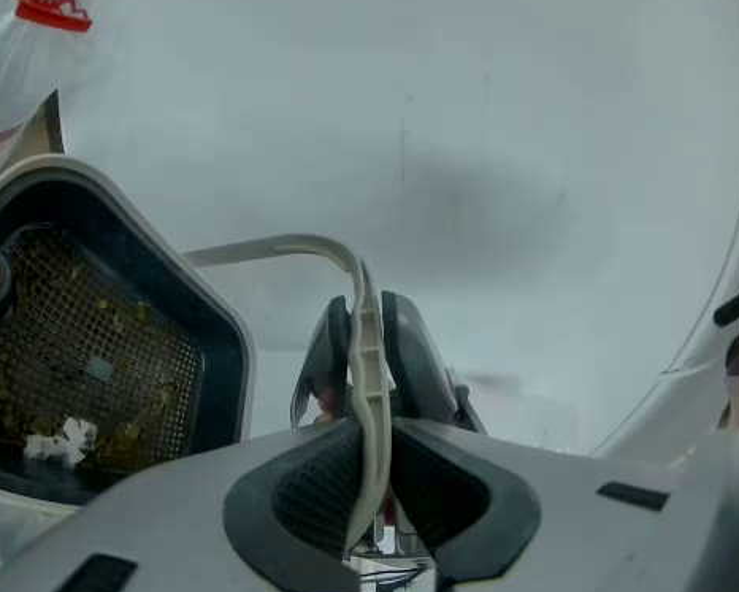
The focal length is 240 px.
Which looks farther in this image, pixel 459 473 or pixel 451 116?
pixel 451 116

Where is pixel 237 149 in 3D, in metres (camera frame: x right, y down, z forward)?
(-0.252, -0.282, 0.386)

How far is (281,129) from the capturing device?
37.1 centimetres

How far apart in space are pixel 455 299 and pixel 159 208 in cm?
74.0

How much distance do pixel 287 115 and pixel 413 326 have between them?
0.449 meters

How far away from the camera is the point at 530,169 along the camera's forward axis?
1.260 feet

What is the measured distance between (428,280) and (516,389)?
1.810 feet

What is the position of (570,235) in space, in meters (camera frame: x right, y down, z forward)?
(0.451, -0.140, 0.442)

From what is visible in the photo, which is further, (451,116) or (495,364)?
(495,364)

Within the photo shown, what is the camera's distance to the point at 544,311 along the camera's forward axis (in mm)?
546

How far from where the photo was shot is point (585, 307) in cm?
52.9

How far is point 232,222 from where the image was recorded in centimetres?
46.2

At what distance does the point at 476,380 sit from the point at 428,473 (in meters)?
0.723

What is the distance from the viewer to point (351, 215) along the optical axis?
1.494ft

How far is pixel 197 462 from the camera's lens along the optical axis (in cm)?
5.8

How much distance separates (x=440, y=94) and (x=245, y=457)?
0.507 m

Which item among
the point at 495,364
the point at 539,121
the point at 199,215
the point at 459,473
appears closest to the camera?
the point at 459,473

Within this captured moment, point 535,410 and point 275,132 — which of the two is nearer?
point 275,132

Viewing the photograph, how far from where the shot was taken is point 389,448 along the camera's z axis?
0.095 m

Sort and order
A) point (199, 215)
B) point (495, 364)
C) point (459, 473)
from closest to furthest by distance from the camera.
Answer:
1. point (459, 473)
2. point (199, 215)
3. point (495, 364)

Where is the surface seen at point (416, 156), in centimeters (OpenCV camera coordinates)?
(8.4, -25.2, 39.4)

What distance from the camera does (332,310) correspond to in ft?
0.424

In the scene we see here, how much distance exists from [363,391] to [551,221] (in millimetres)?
550
